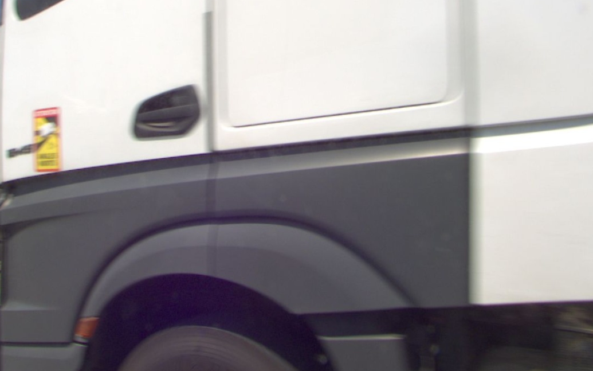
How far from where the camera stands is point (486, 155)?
1.40m

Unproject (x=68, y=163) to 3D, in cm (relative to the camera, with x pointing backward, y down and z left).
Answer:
(-223, -9, 94)

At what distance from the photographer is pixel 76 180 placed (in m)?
2.15

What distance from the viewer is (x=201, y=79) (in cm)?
186

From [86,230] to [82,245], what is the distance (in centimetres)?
10

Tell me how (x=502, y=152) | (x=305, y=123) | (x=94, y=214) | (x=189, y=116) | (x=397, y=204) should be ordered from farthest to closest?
(x=94, y=214) → (x=189, y=116) → (x=305, y=123) → (x=397, y=204) → (x=502, y=152)

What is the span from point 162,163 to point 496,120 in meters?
1.07

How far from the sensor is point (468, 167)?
1453mm

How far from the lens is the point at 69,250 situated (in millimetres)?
2138

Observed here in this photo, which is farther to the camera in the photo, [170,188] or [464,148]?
[170,188]

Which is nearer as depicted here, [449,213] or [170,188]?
[449,213]

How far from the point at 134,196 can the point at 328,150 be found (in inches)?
30.9

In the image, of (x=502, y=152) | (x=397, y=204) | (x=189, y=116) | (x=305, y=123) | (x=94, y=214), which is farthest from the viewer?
(x=94, y=214)

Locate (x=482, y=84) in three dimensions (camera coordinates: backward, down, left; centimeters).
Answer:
(-140, -23, -44)

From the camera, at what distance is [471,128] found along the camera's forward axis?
4.76 ft

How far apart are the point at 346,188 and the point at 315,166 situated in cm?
12

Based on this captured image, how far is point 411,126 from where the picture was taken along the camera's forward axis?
1616mm

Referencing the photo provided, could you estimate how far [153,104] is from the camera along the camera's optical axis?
1933 mm

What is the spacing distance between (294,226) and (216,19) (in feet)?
2.29

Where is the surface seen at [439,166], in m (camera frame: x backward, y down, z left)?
(-1.57, -0.05, -0.38)

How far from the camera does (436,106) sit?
156 cm

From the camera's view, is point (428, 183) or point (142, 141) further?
point (142, 141)

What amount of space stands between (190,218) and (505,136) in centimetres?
97
